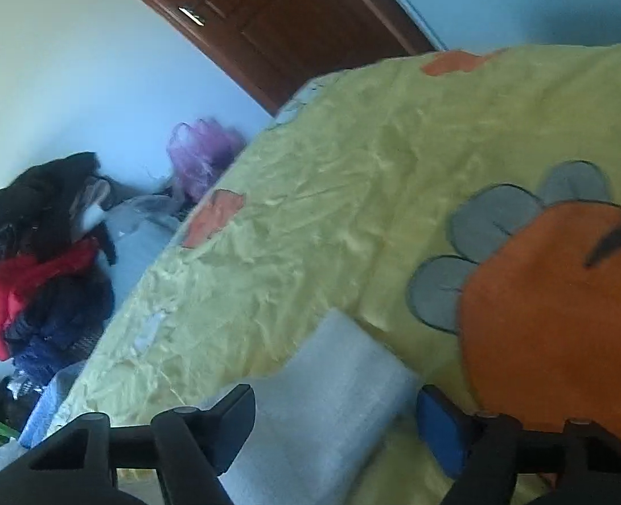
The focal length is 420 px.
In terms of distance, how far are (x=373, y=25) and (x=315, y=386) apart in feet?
7.455

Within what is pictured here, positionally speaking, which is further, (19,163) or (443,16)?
(19,163)

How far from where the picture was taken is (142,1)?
1.704 metres

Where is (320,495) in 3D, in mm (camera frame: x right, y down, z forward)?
(3, 87, 134)

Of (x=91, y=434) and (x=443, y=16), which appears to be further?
(x=443, y=16)

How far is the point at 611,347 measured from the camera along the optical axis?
0.324 feet

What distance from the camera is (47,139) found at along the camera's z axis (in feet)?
5.923

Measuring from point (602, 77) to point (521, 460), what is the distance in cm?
19.9

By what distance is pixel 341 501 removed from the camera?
133 mm

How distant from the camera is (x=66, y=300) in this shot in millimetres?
1416

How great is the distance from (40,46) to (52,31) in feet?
0.327

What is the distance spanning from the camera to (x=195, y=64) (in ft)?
6.263

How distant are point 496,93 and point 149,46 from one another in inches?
80.73

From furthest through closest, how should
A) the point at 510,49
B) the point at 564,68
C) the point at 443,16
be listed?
1. the point at 443,16
2. the point at 510,49
3. the point at 564,68

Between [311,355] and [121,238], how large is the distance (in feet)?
5.400

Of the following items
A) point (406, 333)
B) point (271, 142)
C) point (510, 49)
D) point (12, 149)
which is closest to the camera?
point (406, 333)

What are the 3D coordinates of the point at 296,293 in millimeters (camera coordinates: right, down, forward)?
(-8, 24, 247)

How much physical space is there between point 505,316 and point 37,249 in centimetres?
183.1

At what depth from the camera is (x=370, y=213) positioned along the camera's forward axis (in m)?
0.238

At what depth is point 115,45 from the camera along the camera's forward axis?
1.746 metres

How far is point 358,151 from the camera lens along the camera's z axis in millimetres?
297

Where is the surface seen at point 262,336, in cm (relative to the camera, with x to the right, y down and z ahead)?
(-2.9, 5.0, 24.7)

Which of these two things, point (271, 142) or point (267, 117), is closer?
point (271, 142)
